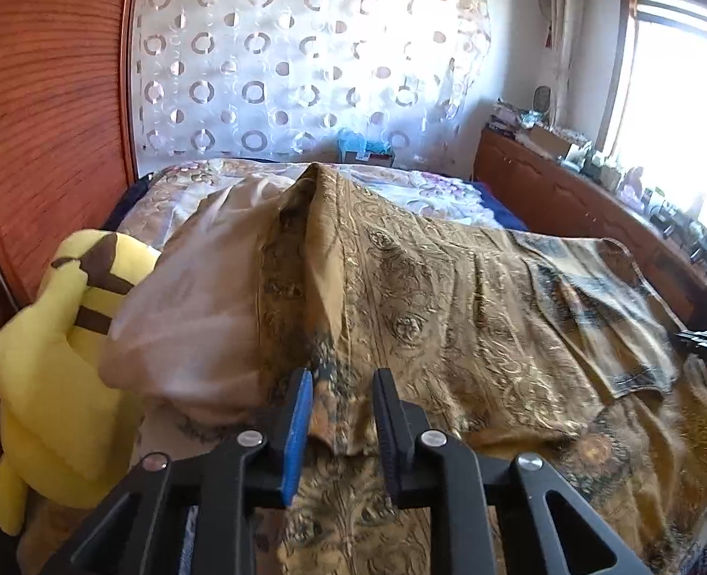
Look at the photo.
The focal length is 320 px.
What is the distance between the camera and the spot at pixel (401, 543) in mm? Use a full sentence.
Along the camera's viewing axis, the spot at pixel (401, 543) is 119 millimetres out.
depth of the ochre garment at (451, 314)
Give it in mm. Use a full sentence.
The distance between the lens and the ochre garment at (451, 314) is 229 millimetres.
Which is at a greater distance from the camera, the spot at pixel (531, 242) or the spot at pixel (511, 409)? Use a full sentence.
Given the spot at pixel (531, 242) and the spot at pixel (511, 409), the farther one from the lens is the spot at pixel (531, 242).
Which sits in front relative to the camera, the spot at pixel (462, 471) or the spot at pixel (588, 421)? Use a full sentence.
Weighing the spot at pixel (462, 471) against the spot at pixel (588, 421) for camera distance, the nearer is the spot at pixel (462, 471).
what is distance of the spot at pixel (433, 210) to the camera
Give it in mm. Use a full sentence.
The spot at pixel (433, 210) is at a depth of 1117 millimetres.
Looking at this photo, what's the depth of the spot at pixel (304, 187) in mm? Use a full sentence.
The distance from the camera to the spot at pixel (304, 187) is 249 millimetres.
